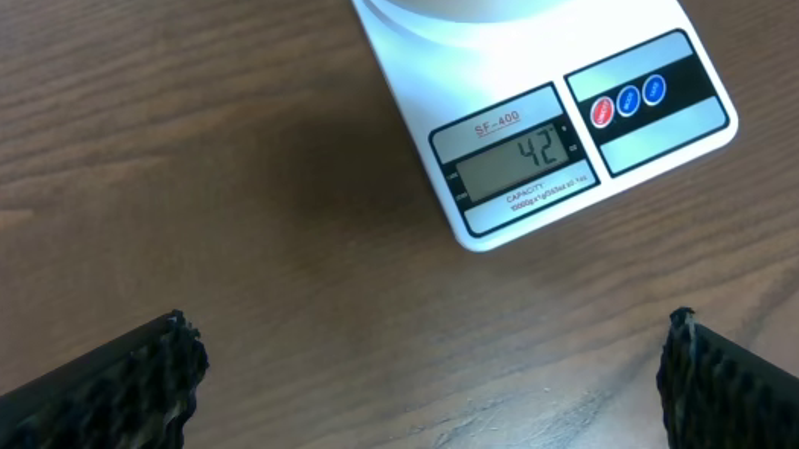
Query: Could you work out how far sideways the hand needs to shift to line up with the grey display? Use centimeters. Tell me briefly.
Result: Probably 4 cm right.
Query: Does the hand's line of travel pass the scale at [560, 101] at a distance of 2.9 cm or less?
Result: No.
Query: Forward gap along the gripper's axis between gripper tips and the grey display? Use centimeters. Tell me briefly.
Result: 15 cm ahead.
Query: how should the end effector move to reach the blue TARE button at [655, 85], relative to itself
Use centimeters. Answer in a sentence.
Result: It needs 11 cm right, 1 cm up and 17 cm forward.
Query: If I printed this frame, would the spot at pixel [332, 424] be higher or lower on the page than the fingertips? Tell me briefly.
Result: In the frame, the spot at pixel [332, 424] appears lower than the fingertips.
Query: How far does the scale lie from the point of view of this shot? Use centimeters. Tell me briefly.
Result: Roughly 24 cm from the viewpoint.
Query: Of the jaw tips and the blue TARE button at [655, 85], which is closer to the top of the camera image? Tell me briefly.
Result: The blue TARE button at [655, 85] is closer to the top edge than the jaw tips.
